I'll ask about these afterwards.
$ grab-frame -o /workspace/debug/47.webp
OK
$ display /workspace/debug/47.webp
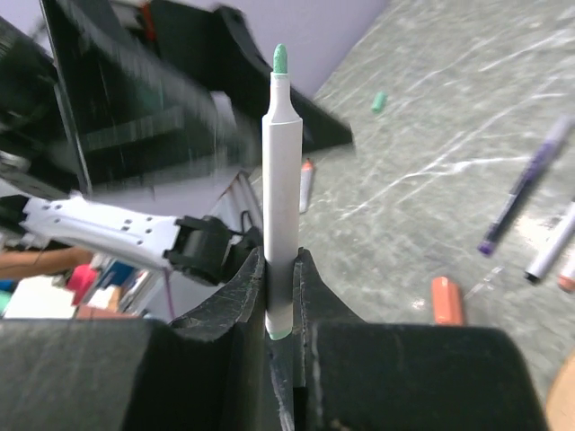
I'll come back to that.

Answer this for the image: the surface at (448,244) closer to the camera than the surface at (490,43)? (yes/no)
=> Yes.
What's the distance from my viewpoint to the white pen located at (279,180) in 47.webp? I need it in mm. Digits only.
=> 112
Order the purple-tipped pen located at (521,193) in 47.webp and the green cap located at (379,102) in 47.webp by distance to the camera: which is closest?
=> purple-tipped pen
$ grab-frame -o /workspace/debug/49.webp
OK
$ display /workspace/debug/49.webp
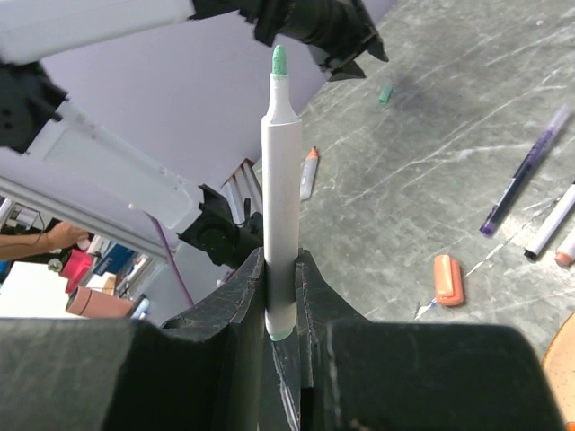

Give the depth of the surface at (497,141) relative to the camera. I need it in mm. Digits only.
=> 373
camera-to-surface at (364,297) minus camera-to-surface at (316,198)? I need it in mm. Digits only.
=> -150
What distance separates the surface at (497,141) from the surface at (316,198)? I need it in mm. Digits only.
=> 261
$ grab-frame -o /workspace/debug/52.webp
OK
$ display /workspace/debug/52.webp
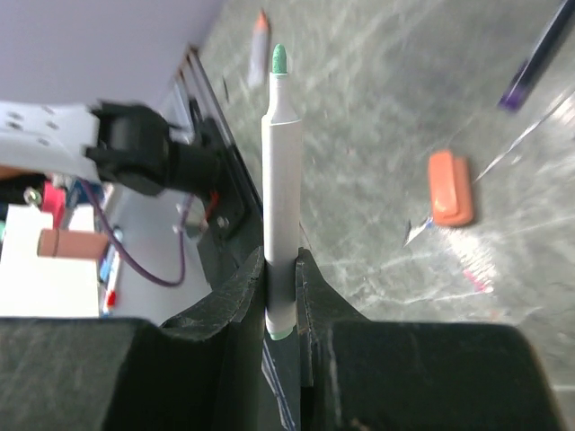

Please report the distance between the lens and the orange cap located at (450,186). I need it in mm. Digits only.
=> 211
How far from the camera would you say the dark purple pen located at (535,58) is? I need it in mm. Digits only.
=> 196
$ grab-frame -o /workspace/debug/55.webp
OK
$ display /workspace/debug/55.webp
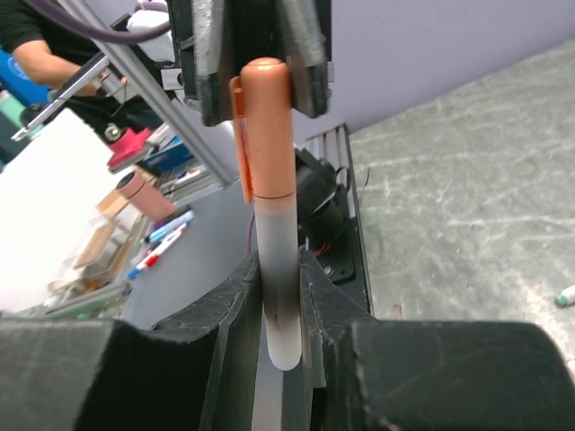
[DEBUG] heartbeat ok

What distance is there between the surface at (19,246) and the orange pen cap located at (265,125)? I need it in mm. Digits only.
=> 2421
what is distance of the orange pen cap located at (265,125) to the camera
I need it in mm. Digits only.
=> 100
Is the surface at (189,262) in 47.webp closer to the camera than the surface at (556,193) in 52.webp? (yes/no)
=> No.
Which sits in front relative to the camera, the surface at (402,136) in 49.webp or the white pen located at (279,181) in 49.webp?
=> white pen located at (279,181) in 49.webp
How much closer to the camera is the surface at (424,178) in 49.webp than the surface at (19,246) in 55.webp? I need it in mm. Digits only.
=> 1539
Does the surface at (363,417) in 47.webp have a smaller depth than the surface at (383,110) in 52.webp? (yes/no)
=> Yes.
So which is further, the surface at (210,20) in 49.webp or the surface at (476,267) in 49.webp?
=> surface at (210,20) in 49.webp
